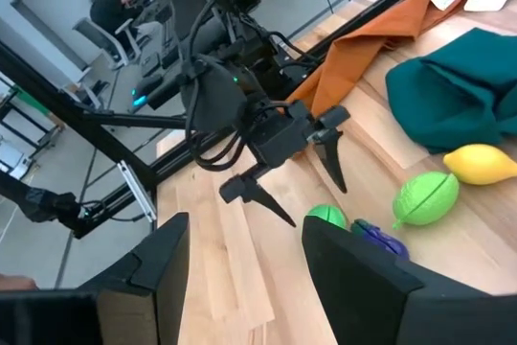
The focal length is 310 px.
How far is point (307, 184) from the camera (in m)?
0.49
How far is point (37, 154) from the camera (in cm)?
526.1
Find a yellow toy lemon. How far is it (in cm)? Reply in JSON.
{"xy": [479, 163], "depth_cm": 32.1}
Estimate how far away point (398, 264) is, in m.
0.07
